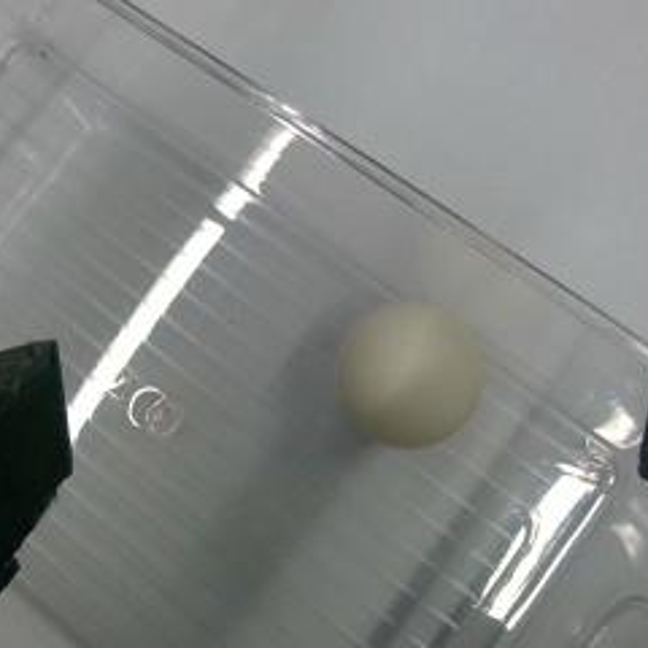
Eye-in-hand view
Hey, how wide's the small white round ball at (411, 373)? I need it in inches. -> approximately 1.6in
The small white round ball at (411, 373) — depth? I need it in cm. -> approximately 15.3cm
